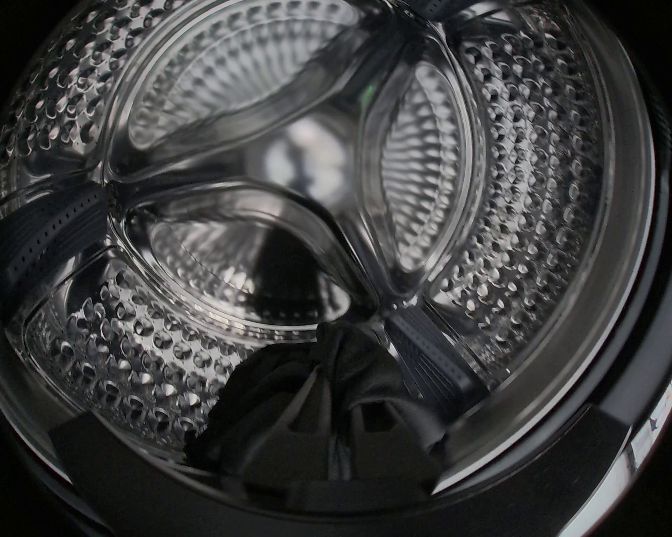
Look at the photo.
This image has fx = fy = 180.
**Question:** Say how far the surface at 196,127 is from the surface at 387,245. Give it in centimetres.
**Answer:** I'd say 24 centimetres.

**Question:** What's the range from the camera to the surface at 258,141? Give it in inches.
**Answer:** The camera is 5 inches from the surface at 258,141.

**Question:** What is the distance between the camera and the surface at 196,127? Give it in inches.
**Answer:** 4 inches, roughly.

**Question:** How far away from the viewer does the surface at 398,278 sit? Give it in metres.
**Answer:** Maybe 0.26 metres.

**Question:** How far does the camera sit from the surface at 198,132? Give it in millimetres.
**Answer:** 115 millimetres, roughly.

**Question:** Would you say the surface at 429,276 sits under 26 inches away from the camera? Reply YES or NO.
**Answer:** YES

